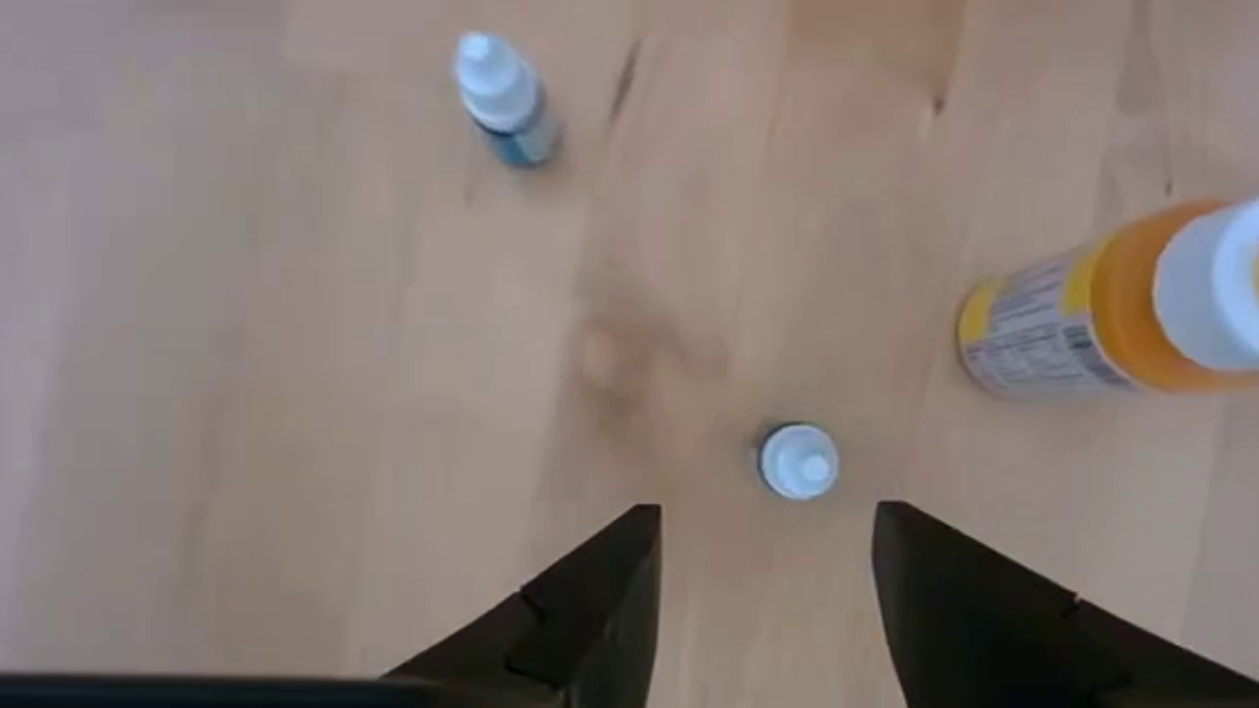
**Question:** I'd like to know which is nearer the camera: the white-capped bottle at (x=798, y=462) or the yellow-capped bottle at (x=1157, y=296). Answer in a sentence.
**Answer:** In this photo, of the white-capped bottle at (x=798, y=462) and the yellow-capped bottle at (x=1157, y=296), the one closer to the camera is the yellow-capped bottle.

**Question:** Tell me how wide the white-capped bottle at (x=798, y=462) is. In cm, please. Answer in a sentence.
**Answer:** The width of the white-capped bottle at (x=798, y=462) is 1.9 centimeters.

